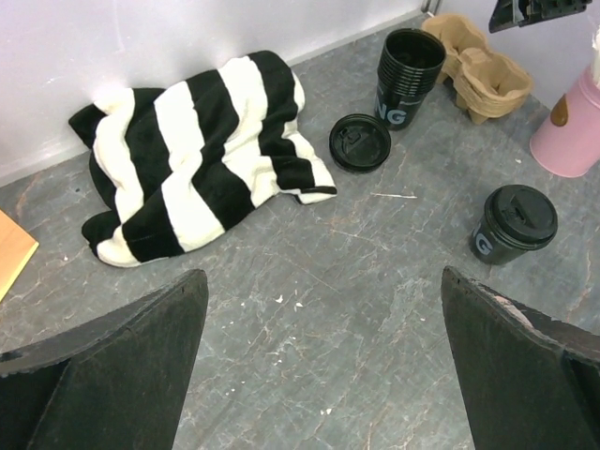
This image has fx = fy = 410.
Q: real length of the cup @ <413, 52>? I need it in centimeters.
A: 14.2 cm end to end.
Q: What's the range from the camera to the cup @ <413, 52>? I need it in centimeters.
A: Approximately 60.1 cm.
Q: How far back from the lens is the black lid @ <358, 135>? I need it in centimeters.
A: Approximately 62.2 cm.
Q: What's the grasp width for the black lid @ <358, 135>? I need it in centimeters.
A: About 9.3 cm, judging by the image.
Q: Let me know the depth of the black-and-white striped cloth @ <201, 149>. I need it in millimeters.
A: 531 mm from the camera.
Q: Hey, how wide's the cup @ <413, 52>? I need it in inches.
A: About 3.2 in.
